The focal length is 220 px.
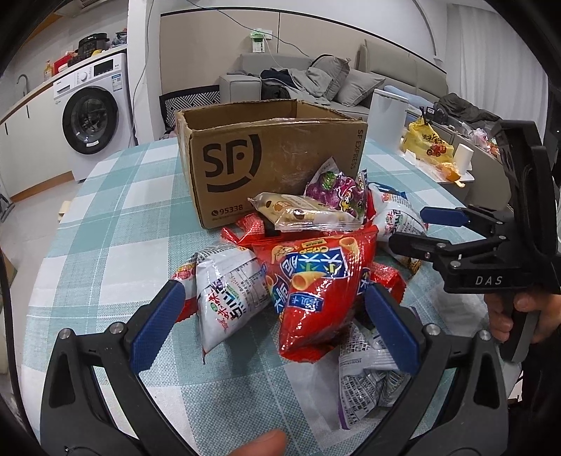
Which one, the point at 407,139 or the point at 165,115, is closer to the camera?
the point at 407,139

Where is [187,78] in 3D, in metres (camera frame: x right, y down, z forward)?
(-0.912, -1.482, 1.759)

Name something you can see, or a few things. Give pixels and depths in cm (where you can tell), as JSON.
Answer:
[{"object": "yellow bag", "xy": [428, 147], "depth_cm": 82.3}, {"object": "washing machine", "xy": [91, 116]}, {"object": "red snack bag", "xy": [316, 284], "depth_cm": 12.2}, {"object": "white-and-red packet", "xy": [228, 295], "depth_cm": 15.1}, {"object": "open cardboard SF box", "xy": [274, 161], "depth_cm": 26.3}]

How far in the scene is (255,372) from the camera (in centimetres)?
15.5

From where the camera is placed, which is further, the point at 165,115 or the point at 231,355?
the point at 165,115

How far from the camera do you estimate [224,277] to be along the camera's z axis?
156 millimetres

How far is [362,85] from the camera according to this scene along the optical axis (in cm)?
160.6

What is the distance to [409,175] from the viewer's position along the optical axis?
0.486m

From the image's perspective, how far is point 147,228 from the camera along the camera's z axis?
0.927ft

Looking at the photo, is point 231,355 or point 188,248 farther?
point 188,248

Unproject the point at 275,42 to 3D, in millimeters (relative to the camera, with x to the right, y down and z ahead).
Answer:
(12, -1889, 1717)

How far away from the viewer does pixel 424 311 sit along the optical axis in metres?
0.197

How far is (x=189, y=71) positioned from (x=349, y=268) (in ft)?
7.946

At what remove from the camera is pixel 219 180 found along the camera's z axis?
9.86 inches

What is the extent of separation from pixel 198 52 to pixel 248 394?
248.2 cm

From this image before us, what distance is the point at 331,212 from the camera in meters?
0.199

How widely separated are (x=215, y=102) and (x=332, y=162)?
221.5 cm

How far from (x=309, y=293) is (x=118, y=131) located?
6.667 feet
